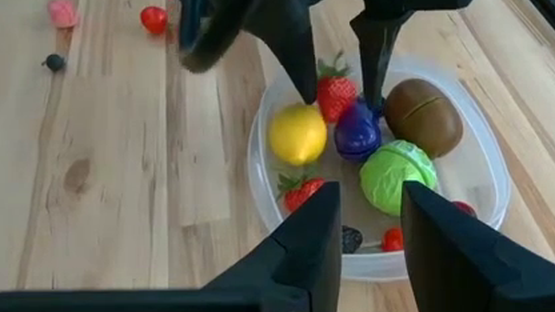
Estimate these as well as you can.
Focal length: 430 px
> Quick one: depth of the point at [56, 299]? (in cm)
3.9 cm.
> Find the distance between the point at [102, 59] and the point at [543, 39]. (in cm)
45.0 cm.
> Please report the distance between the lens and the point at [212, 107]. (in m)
0.384 m.
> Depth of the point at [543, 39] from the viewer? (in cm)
42.6 cm.
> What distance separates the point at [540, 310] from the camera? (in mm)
44 mm.
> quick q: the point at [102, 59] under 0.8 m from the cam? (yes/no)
Yes.
